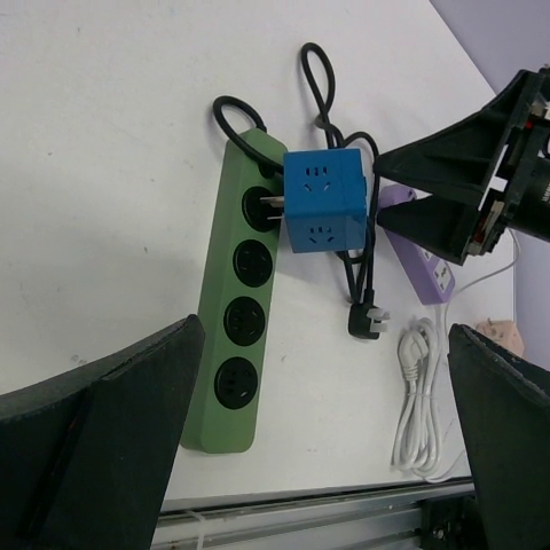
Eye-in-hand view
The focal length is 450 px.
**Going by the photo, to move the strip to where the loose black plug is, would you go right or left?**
right

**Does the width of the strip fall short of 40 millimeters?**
no

